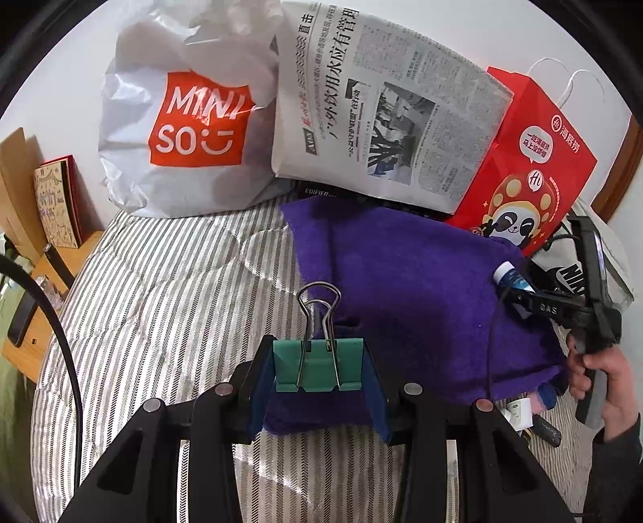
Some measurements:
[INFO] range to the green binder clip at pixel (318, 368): 11.0 cm
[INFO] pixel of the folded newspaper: (382, 121)
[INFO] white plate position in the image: White plate not found
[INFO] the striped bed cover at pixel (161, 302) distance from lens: 17.8 cm
